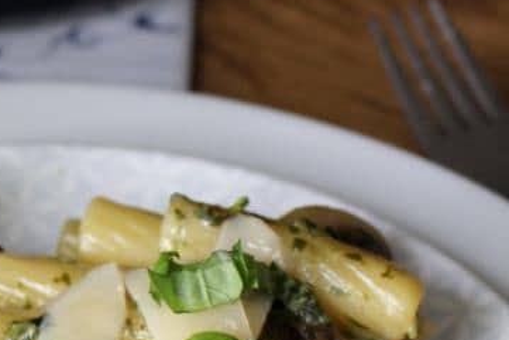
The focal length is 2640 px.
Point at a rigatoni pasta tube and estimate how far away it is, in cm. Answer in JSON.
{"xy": [315, 267], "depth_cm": 50.0}
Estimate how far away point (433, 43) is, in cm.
64.3
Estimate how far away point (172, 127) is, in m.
0.597
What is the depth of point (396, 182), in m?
0.570
